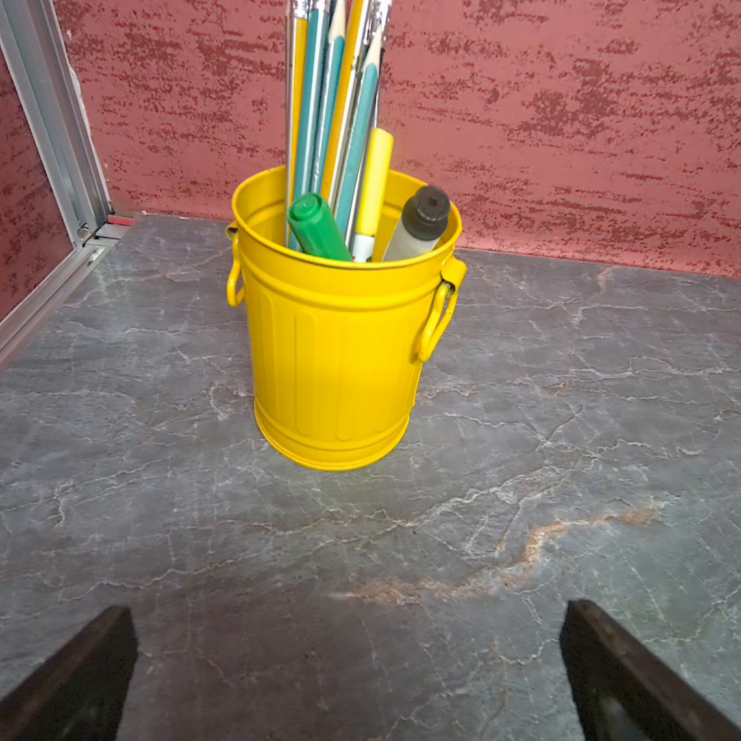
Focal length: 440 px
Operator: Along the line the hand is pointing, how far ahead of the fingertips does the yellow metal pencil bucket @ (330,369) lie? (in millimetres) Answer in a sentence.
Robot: Moving straight along its axis, the tool tip reaches the level of the yellow metal pencil bucket @ (330,369) after 105 mm.
